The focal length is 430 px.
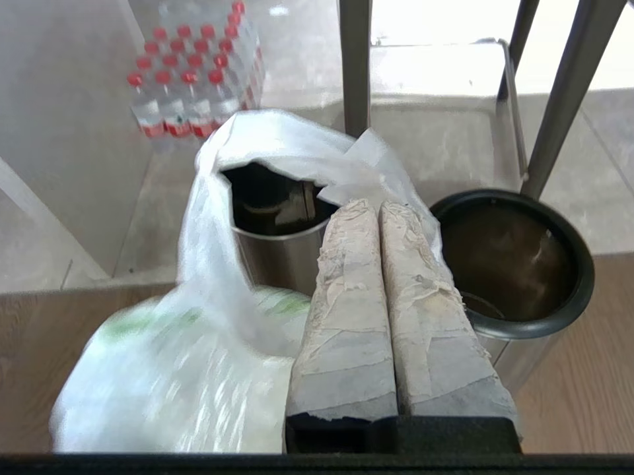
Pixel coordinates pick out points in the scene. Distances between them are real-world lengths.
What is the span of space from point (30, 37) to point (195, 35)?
423 mm

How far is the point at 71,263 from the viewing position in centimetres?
91.9

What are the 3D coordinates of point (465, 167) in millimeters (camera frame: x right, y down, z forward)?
(349, -166, 997)

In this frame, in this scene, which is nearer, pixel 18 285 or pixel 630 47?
pixel 18 285

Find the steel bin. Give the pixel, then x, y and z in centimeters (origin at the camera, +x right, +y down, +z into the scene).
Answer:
(275, 254), at (-5.6, 2.3, 57.4)

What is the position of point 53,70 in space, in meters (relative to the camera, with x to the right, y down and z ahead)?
(-0.447, -0.284, 0.746)

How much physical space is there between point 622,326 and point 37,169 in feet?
3.366

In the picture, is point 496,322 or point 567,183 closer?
point 496,322

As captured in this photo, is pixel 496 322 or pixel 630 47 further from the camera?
pixel 630 47

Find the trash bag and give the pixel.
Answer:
(192, 357)

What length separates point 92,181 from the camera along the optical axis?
32.97 inches

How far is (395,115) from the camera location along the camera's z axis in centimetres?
112.8

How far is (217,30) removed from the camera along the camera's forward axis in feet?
3.489

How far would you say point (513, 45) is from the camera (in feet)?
3.310

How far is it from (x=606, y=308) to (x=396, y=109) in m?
0.689

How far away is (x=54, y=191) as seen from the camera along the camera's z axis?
0.729m

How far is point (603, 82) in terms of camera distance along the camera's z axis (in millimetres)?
1165

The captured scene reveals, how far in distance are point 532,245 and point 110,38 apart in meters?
0.930

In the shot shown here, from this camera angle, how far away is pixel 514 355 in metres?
0.480
